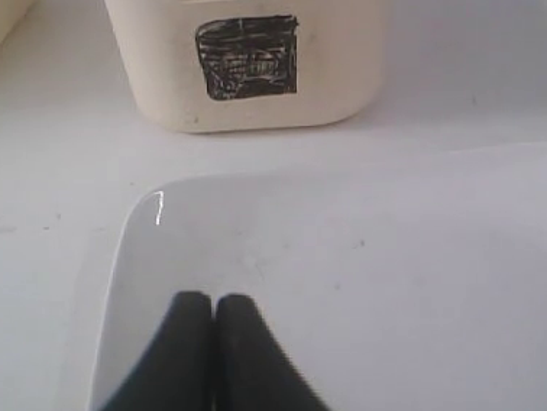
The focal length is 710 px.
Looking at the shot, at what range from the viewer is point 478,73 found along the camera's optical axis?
0.477 metres

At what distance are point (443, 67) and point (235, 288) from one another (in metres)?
0.231

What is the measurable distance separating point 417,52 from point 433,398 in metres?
0.276

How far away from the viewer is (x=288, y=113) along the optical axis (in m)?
0.432

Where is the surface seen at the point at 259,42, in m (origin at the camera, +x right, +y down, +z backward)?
(-0.007, -0.090, -0.389)

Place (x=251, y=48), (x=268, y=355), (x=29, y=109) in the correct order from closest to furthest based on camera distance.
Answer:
(x=268, y=355)
(x=251, y=48)
(x=29, y=109)

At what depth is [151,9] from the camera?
1.215 ft

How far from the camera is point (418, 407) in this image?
29.8 centimetres

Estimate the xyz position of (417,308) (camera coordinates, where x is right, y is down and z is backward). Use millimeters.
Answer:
(64, 46, -335)

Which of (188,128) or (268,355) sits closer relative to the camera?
(268,355)

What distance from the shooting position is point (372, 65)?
0.421 meters

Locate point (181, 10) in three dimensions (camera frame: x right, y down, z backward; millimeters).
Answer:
(-49, -104, -372)

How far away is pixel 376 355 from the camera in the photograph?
1.042ft

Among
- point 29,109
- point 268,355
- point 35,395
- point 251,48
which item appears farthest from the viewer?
point 29,109

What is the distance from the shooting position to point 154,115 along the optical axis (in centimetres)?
44.3

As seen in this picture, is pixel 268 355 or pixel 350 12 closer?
pixel 268 355

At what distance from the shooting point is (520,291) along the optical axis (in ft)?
1.110

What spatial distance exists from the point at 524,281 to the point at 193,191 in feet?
0.577

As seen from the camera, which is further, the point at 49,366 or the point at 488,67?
the point at 488,67

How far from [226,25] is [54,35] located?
0.265 meters

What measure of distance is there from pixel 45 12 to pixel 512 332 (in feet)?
1.599

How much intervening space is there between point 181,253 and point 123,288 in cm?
3.5

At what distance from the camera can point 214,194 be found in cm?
40.2
